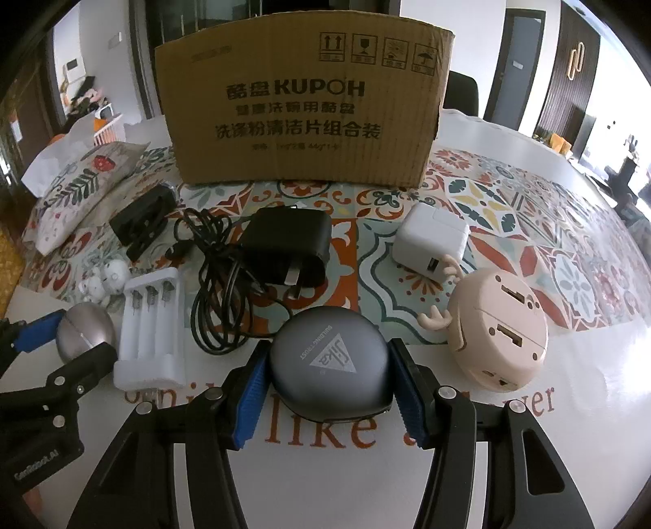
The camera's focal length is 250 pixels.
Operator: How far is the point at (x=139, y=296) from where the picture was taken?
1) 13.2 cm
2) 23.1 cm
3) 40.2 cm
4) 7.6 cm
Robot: 1
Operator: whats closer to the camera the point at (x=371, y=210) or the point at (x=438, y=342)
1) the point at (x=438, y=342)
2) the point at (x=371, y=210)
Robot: 1
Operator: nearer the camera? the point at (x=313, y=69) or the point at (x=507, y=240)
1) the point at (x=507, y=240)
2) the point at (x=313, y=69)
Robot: 2
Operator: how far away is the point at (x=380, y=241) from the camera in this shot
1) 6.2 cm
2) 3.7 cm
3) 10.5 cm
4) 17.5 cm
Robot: 4
